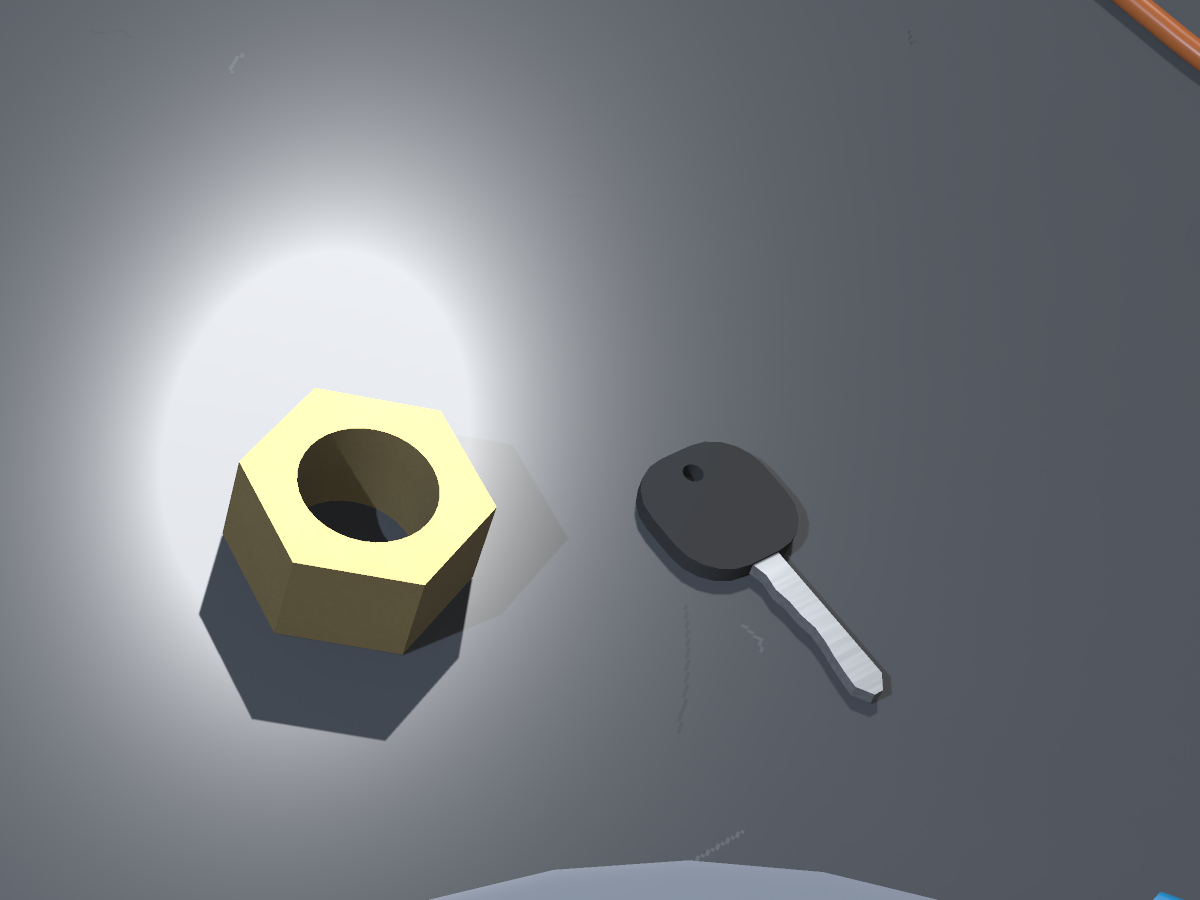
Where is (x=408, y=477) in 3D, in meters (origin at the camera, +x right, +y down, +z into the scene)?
(-0.033, 0.005, 0.526)

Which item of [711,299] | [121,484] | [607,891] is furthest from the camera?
[711,299]

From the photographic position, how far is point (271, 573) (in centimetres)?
50.8

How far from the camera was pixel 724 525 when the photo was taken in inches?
21.55

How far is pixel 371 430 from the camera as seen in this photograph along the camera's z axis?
520 millimetres

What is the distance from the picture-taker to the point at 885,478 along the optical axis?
569 millimetres

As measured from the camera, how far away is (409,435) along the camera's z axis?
521 millimetres

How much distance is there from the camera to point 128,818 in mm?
484

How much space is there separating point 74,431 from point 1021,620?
0.175 meters

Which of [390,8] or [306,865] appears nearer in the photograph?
[306,865]

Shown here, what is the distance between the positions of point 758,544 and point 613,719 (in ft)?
0.158

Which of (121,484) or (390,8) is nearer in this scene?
(121,484)

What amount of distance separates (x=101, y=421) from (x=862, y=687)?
142 millimetres

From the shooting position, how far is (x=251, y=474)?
1.666ft

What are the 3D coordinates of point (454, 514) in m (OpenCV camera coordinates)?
(-0.025, 0.011, 0.513)

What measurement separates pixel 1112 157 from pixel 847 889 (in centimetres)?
21.4

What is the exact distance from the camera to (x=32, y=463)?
0.524 meters

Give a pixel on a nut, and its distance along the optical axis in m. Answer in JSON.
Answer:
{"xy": [375, 473], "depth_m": 0.529}
